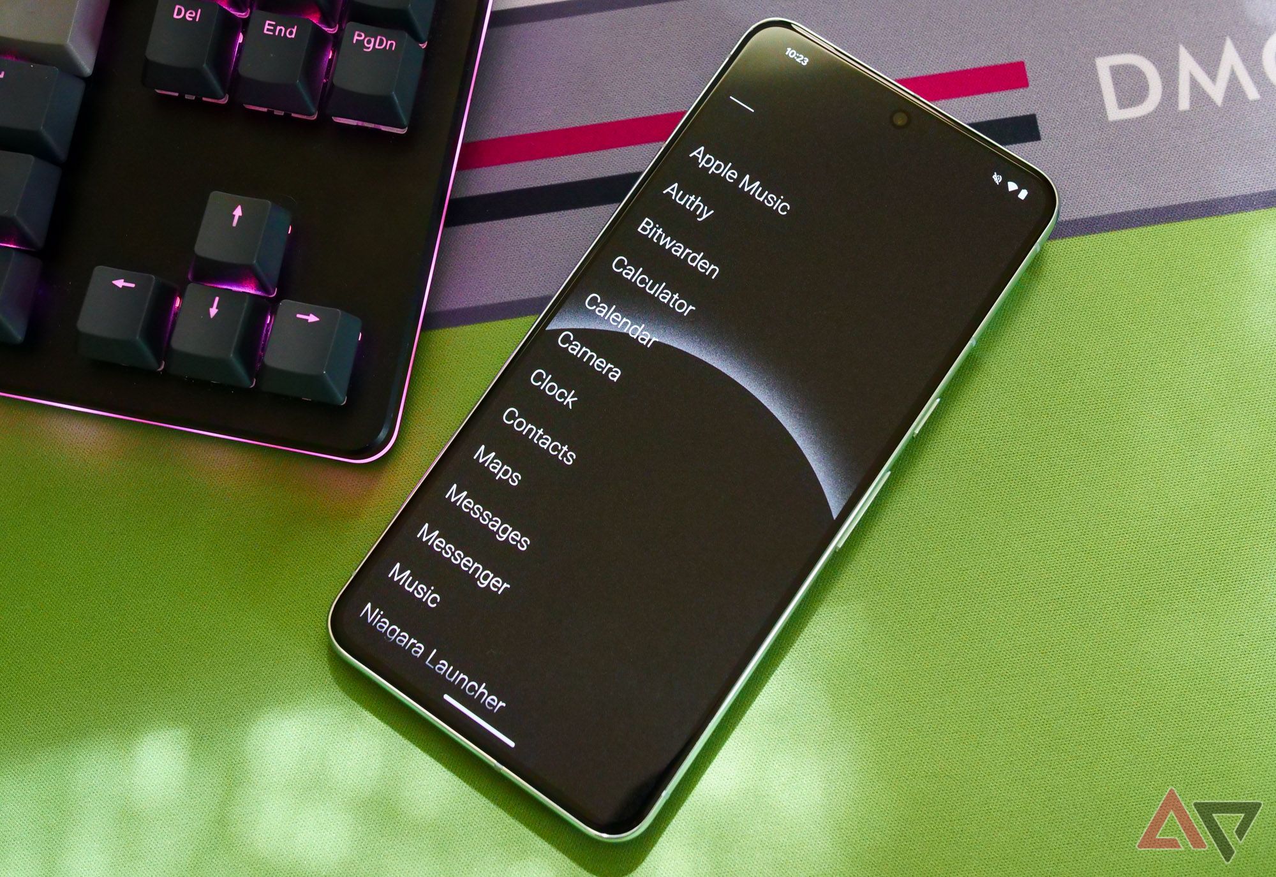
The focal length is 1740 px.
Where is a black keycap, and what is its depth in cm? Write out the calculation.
Position in the image: (375, 78)
Edge pixels: (369, 125), (383, 28)
Size in the image = √((383 - 369)² + (125 - 28)²) = 98 px
Physical size ≈ 1.8 cm
Depth = focal length · physical size / size in the image = 1740 · 1.8 / 98 = 32.0 cm
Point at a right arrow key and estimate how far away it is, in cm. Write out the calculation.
Position in the image: (310, 352)
Edge pixels: (288, 395), (333, 307)
Size in the image = √((333 - 288)² + (395 - 307)²) = 99 px
Physical size ≈ 1.8 cm
Depth = focal length · physical size / size in the image = 1740 · 1.8 / 99 = 31.6 cm
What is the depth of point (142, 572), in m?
0.332
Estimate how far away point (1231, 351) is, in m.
0.338
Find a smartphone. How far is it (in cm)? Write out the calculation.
Position in the image: (691, 428)
Edge pixels: (468, 747), (921, 103)
Size in the image = √((921 - 468)² + (747 - 103)²) = 787 px
Physical size ≈ 14.8 cm
Depth = focal length · physical size / size in the image = 1740 · 14.8 / 787 = 32.7 cm
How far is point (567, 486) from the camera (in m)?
0.325
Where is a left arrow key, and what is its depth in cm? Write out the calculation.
Position in the image: (126, 317)
Edge pixels: (118, 363), (133, 272)
Size in the image = √((133 - 118)² + (363 - 272)²) = 92 px
Physical size ≈ 1.7 cm
Depth = focal length · physical size / size in the image = 1740 · 1.7 / 92 = 32.2 cm
